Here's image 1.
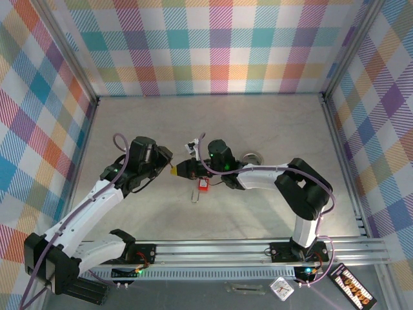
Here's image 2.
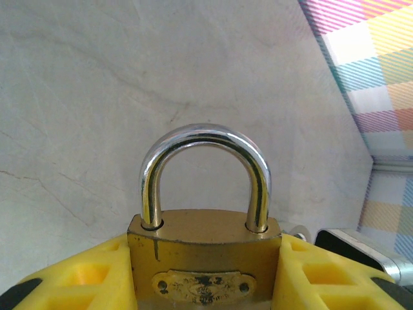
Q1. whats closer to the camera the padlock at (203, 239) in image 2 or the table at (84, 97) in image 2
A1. Comparing the padlock at (203, 239) in image 2 with the table at (84, 97) in image 2, the nearer to the camera is the padlock.

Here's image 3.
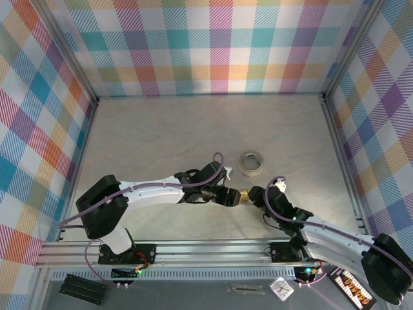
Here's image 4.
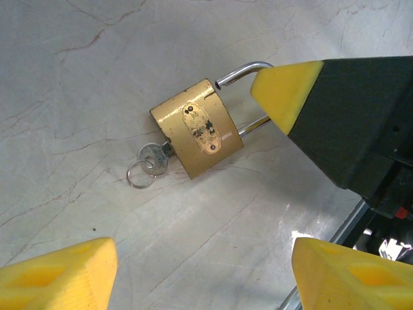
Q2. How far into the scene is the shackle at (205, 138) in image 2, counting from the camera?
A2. The distance from the camera to the shackle at (205, 138) in image 2 is 75 millimetres.

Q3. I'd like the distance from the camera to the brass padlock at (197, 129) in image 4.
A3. The brass padlock at (197, 129) in image 4 is at a depth of 145 millimetres.

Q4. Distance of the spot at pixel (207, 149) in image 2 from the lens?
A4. The spot at pixel (207, 149) in image 2 is at a depth of 328 millimetres.

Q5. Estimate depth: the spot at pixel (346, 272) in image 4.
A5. The spot at pixel (346, 272) in image 4 appears at a camera distance of 65 millimetres.

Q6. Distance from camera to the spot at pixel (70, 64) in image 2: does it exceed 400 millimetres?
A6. No.

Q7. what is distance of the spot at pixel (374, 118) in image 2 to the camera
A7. The distance between the lens and the spot at pixel (374, 118) in image 2 is 670 millimetres.

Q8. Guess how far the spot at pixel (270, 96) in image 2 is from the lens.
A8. The z-distance from the camera to the spot at pixel (270, 96) in image 2 is 413 millimetres.

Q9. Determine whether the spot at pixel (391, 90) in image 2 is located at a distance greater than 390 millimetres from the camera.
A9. Yes.

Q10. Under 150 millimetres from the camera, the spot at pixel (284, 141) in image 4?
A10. No.

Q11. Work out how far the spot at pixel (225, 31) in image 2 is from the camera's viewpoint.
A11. The depth at the spot at pixel (225, 31) in image 2 is 341 millimetres.

